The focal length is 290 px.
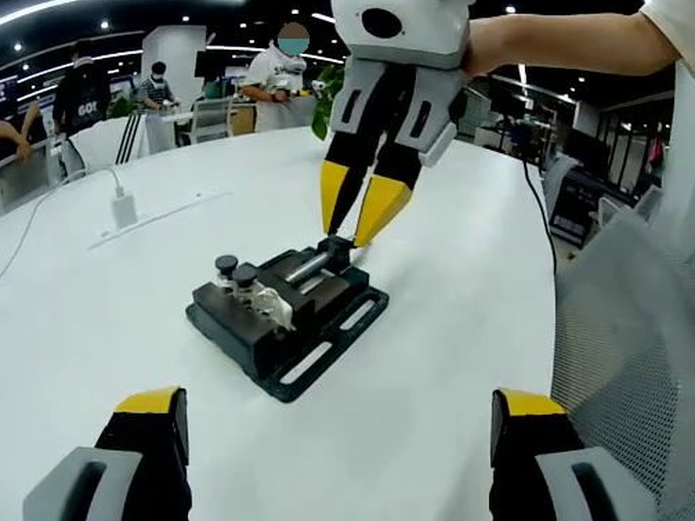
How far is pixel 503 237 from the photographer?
1.534 feet

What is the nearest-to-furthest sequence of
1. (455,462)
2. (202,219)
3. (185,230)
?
(455,462) → (185,230) → (202,219)

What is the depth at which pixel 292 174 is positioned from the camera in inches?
25.07

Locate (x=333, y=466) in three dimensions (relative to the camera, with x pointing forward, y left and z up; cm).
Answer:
(14.6, 0.7, -12.5)

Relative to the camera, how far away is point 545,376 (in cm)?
21.3

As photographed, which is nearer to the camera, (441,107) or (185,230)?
(441,107)

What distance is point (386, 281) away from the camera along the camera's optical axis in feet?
1.04

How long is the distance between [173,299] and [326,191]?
0.20 metres

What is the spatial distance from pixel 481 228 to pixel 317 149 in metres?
0.63

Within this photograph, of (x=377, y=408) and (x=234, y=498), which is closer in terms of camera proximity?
(x=234, y=498)

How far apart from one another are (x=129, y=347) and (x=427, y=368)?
10.09 inches

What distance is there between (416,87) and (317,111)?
0.66 m

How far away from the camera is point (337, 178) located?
0.18m

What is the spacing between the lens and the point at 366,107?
0.559 feet

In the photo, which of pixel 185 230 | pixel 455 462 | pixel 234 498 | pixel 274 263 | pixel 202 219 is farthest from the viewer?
pixel 202 219

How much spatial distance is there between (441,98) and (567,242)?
284.9cm

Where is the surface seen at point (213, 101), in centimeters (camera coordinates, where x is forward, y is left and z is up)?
(263.2, 144.2, 176.5)

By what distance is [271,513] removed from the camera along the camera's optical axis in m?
0.11

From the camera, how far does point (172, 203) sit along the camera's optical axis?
459 millimetres

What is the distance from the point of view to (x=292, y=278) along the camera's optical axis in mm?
244

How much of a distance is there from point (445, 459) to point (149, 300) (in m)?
0.30

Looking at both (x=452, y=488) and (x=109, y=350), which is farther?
(x=109, y=350)

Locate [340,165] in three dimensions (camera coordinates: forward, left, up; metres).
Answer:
(0.176, 0.004, 0.060)
